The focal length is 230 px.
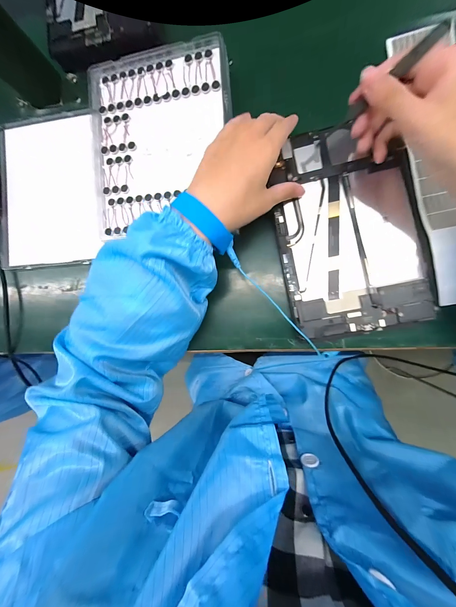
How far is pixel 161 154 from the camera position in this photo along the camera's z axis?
27.4 centimetres

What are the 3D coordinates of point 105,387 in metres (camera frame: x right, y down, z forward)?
(-0.129, 0.088, 0.247)

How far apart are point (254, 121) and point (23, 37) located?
0.985ft

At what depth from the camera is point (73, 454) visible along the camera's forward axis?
0.653 ft

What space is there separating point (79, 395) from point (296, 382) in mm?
322

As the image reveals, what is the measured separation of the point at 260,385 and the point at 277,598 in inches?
9.65

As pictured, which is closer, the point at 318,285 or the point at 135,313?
the point at 135,313

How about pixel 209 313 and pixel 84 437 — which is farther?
pixel 209 313

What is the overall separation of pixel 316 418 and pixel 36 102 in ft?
1.962

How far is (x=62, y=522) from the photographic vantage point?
0.168m

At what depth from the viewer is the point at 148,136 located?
280 mm

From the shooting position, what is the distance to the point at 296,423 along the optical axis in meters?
0.357

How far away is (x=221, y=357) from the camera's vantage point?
47.5 cm

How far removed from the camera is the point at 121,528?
17.3 centimetres

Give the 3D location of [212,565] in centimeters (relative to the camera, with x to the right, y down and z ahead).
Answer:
(-0.9, 15.3, 13.7)

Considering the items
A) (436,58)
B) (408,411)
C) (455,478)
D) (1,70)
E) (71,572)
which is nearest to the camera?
(71,572)

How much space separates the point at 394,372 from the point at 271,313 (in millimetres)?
832

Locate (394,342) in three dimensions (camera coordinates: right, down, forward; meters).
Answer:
(0.192, 0.045, 0.271)

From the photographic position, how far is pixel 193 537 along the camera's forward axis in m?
0.151

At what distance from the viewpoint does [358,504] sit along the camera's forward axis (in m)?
0.213

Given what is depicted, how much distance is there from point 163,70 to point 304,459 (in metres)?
0.487

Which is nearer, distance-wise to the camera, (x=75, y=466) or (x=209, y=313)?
(x=75, y=466)

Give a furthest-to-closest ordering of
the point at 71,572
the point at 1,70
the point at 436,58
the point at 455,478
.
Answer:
the point at 1,70, the point at 455,478, the point at 436,58, the point at 71,572
